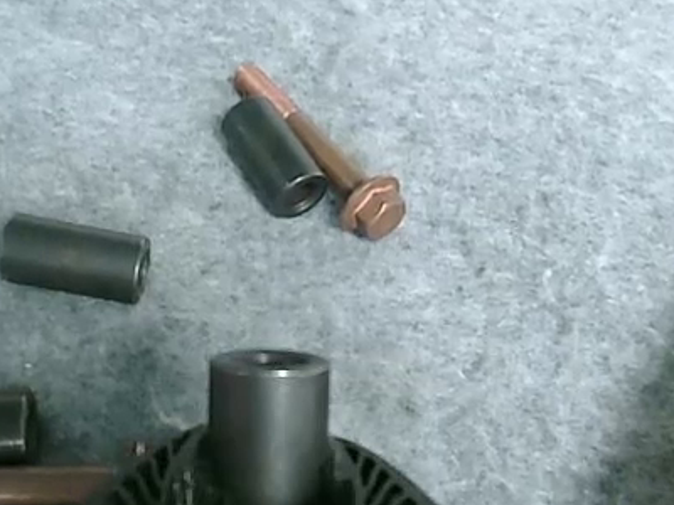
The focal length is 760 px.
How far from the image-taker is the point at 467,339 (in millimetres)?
204

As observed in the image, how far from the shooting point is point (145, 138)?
224mm

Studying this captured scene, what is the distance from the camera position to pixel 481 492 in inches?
7.01

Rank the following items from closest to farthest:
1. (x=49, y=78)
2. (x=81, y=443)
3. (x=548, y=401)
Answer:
(x=81, y=443) → (x=548, y=401) → (x=49, y=78)

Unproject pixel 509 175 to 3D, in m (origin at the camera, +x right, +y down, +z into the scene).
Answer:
(0.055, -0.024, 0.246)

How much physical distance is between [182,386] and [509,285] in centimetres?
9.8

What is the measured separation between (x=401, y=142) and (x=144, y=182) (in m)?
0.083

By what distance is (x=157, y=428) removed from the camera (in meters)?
0.171

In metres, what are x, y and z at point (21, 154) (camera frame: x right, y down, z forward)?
(-0.088, -0.027, 0.211)

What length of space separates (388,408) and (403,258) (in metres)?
0.048

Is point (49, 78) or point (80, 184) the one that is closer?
point (80, 184)

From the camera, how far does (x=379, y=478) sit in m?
0.115

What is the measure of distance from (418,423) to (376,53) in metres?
0.139

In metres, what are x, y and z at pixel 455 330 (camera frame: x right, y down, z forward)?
(0.032, 0.021, 0.205)

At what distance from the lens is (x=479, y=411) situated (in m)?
0.192

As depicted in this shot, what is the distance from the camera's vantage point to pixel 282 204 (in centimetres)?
21.1

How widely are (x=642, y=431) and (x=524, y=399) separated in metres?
0.032

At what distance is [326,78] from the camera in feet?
0.843

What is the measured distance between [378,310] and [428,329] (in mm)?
14

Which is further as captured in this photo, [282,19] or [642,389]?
[282,19]

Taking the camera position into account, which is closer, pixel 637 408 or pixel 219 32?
pixel 637 408

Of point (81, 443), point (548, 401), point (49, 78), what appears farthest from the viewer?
point (49, 78)

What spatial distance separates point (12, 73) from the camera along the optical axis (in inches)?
9.02
